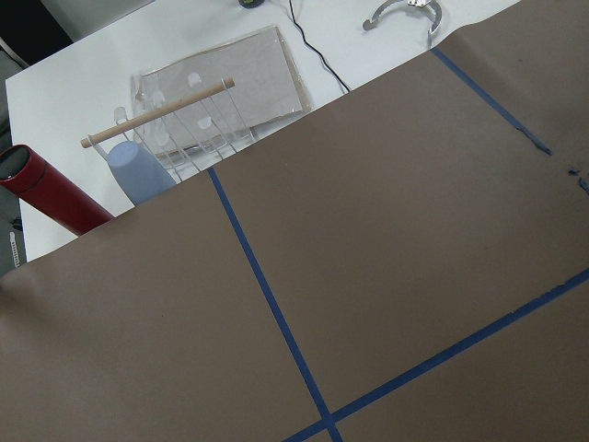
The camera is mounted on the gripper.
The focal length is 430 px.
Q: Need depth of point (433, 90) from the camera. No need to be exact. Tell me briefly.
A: About 25 inches.
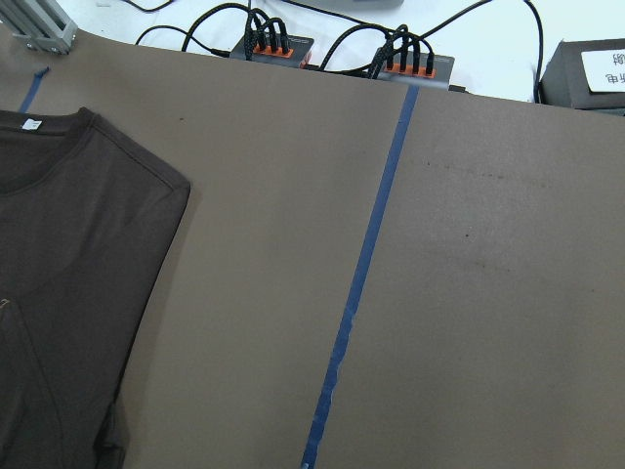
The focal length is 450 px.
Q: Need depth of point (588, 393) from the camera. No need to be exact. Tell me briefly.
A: About 13 inches.
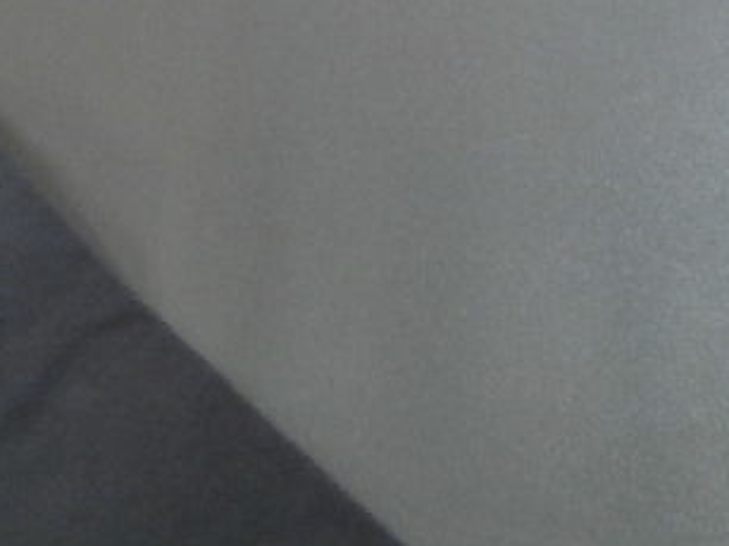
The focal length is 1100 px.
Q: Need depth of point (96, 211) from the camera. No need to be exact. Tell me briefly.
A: About 9 inches.
